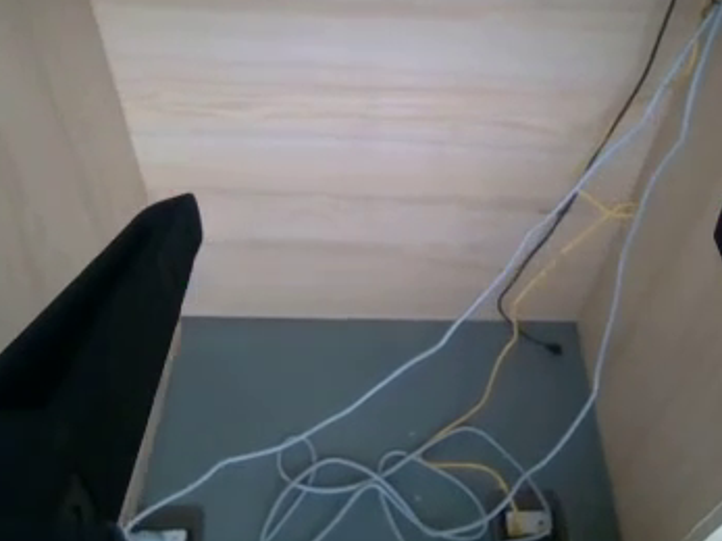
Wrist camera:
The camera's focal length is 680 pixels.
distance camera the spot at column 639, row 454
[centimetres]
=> About 101.2 cm.
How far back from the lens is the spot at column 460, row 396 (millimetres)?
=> Approximately 1208 mm.
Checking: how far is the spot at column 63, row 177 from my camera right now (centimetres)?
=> 79.6 cm.
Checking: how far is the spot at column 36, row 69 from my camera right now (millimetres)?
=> About 722 mm from the camera.
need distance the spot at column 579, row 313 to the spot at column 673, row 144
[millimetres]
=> roughly 441 mm
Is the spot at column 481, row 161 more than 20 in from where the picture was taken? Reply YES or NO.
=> YES
